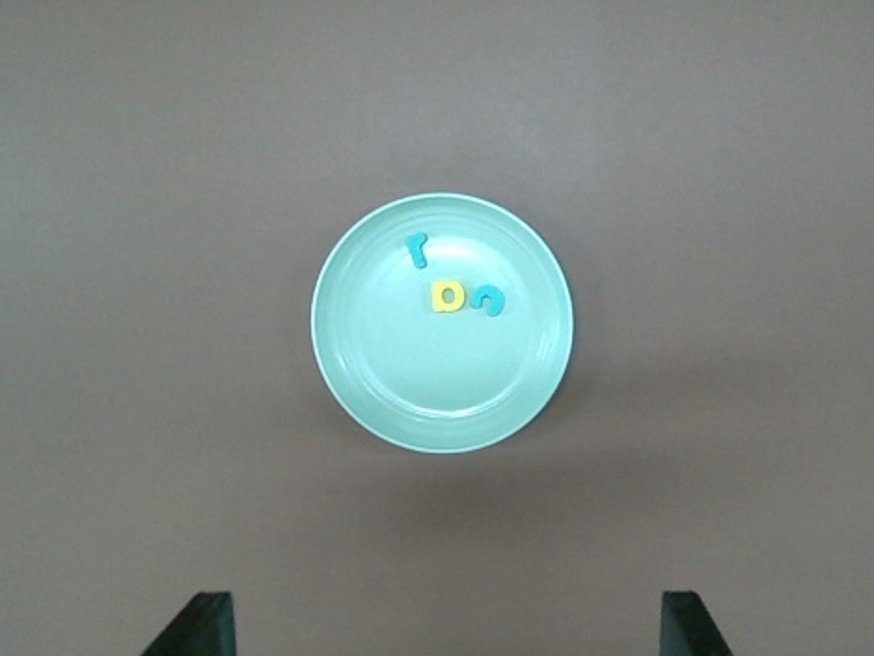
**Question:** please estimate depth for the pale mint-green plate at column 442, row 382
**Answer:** 56.9 centimetres

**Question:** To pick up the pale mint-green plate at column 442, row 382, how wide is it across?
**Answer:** 19.8 centimetres

